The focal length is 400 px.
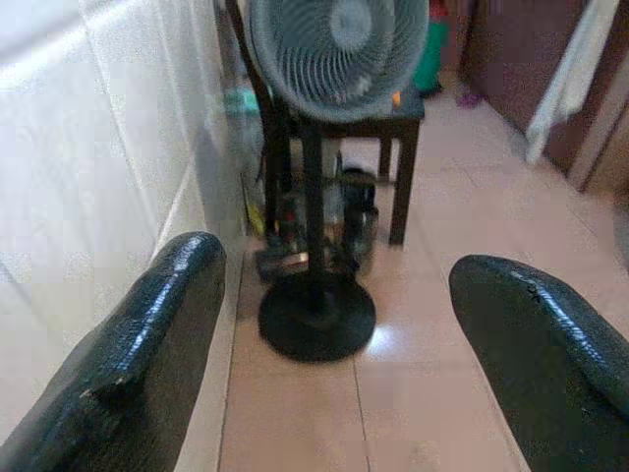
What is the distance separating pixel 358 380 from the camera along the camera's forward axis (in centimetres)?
84.6

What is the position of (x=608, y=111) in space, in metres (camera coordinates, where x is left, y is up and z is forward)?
(-0.880, 0.377, 1.199)

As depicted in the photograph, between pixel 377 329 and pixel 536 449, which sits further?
pixel 377 329

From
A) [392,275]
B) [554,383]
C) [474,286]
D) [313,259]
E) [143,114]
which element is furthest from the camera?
[392,275]

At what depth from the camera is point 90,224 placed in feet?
1.037

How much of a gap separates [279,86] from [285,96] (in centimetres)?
1.6

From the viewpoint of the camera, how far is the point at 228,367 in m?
0.839

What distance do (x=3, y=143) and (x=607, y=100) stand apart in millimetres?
1482

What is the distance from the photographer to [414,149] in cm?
93.9

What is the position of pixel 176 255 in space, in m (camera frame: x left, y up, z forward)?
(0.029, -0.004, 0.083)

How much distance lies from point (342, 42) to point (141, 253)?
0.354 m

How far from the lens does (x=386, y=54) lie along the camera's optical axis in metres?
0.547

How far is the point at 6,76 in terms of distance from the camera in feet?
0.775

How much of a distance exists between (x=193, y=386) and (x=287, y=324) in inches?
33.18

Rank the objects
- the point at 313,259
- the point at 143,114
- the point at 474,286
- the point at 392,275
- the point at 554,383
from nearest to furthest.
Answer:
1. the point at 554,383
2. the point at 474,286
3. the point at 143,114
4. the point at 313,259
5. the point at 392,275

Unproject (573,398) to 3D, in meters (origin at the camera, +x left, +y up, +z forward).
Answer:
(-0.040, -0.025, 0.062)

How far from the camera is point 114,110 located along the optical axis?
14.14 inches

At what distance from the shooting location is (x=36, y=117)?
10.20 inches

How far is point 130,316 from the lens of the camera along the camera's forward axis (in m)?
0.064

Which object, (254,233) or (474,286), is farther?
(254,233)

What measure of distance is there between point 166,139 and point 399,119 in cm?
56.1

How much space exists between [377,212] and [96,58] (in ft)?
2.355

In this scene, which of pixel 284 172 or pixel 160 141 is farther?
pixel 284 172
